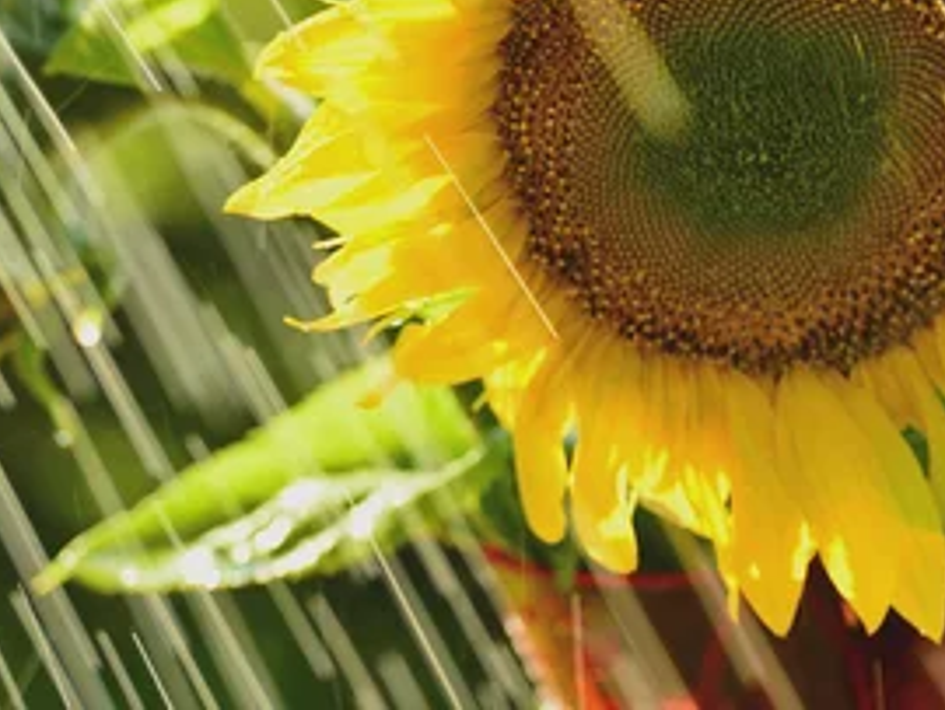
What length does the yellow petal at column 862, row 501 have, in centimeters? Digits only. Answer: 5.5
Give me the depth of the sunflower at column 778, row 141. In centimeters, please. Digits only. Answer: 67.5
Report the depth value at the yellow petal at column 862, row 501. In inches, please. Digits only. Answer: 26.4
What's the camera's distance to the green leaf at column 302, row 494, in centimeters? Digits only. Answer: 66.2
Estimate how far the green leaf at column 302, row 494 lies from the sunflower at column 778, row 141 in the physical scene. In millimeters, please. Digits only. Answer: 107
